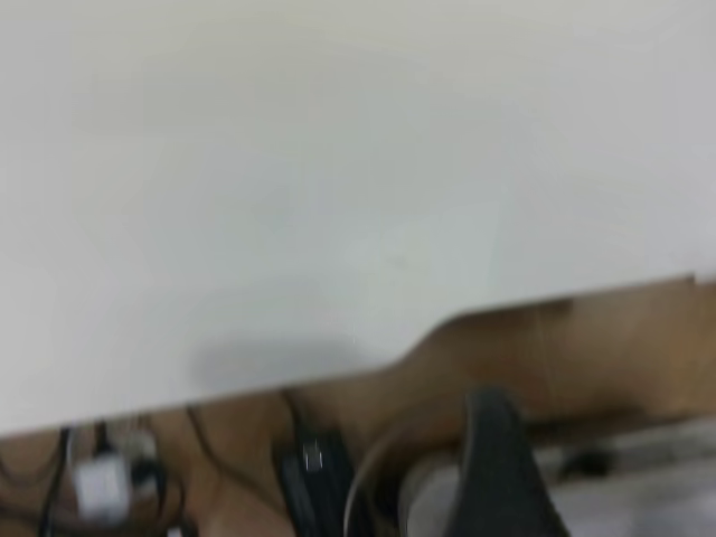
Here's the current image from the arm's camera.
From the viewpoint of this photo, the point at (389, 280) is 42.3 centimetres away.
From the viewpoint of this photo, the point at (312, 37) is 42.6 centimetres away.
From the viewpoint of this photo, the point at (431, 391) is 120.8 centimetres away.
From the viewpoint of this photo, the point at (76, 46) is 41.4 centimetres away.
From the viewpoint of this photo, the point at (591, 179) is 43.7 centimetres away.
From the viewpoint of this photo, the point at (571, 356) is 123.8 centimetres away.
